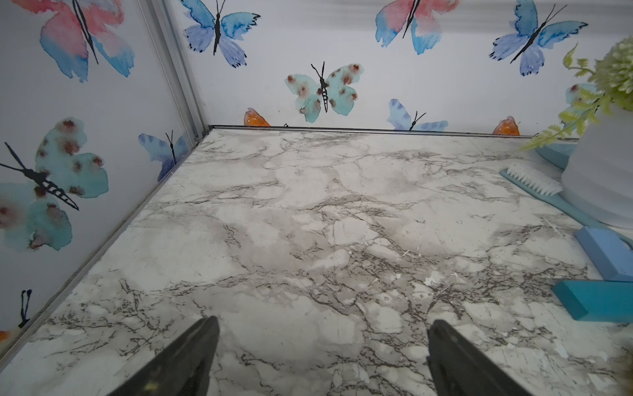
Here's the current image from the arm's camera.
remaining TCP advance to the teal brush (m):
0.223
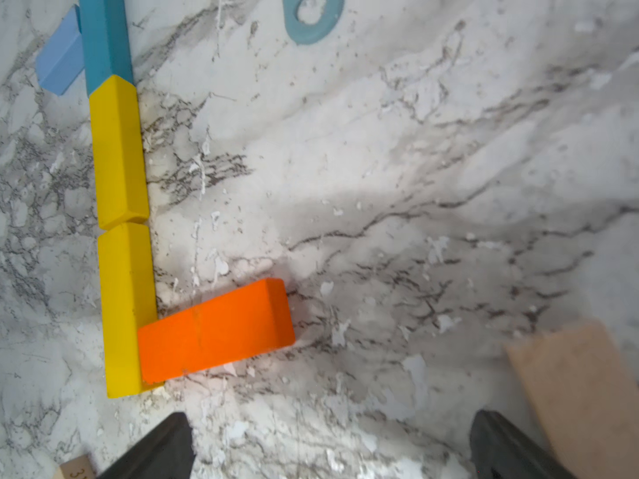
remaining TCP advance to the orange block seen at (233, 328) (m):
0.043
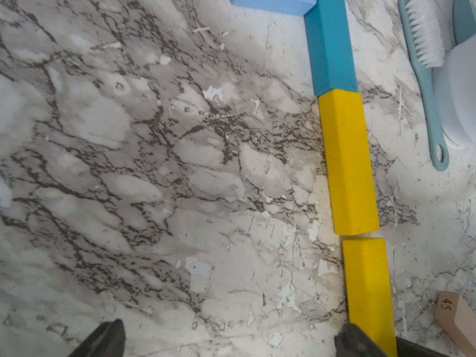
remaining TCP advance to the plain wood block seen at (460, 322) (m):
0.089
